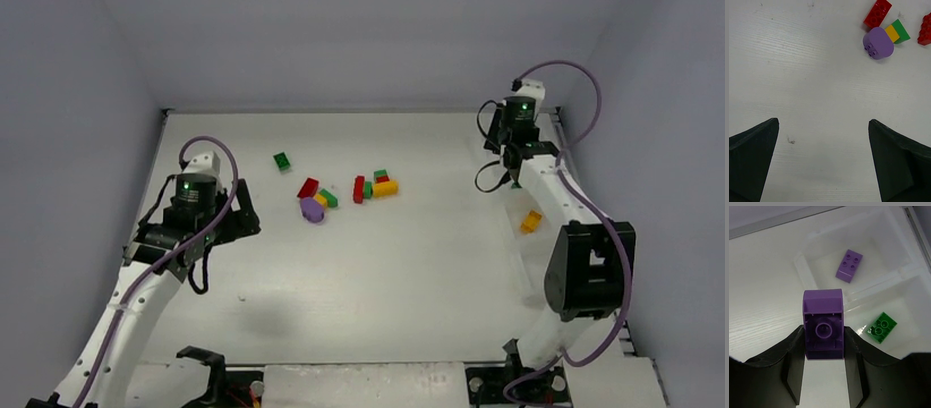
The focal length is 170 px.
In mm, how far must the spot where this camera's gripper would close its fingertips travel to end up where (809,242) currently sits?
179

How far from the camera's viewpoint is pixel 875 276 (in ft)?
1.081

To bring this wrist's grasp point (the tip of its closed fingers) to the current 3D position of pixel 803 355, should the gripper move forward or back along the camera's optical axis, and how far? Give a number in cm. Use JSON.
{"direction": "back", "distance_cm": 2.1}

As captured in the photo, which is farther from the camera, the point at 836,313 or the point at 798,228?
the point at 798,228

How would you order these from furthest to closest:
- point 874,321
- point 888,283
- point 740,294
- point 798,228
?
point 798,228
point 740,294
point 874,321
point 888,283

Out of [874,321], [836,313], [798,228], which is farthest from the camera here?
[798,228]

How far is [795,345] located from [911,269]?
22.6cm

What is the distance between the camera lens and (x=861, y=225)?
0.288 metres

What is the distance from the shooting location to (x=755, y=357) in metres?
0.079

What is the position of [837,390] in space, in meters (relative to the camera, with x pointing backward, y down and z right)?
(-0.296, 0.149, 0.014)

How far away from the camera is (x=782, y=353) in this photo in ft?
0.277

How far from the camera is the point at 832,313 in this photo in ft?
0.424

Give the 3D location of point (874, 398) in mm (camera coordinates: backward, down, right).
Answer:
(-61, 34, 16)

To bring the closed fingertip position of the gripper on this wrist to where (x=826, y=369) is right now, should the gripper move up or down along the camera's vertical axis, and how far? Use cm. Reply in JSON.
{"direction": "down", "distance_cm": 9.4}

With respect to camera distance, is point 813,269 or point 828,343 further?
point 813,269

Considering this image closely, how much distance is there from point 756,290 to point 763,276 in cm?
3.2

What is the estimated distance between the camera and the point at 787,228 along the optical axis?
349mm

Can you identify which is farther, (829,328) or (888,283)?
(888,283)

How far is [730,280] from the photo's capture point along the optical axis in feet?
1.083

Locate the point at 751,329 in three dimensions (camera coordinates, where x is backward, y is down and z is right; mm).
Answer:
(-314, 43, -151)

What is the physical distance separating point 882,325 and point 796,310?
0.529 feet

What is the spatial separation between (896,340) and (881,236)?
0.637ft

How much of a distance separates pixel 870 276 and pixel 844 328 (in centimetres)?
22.0

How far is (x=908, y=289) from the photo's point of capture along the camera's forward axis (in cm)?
29.6

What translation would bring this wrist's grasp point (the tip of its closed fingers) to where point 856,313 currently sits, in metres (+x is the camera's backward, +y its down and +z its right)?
(-0.169, -0.008, 0.056)

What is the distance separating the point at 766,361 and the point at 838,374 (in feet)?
0.833

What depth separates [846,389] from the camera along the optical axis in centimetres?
29.6
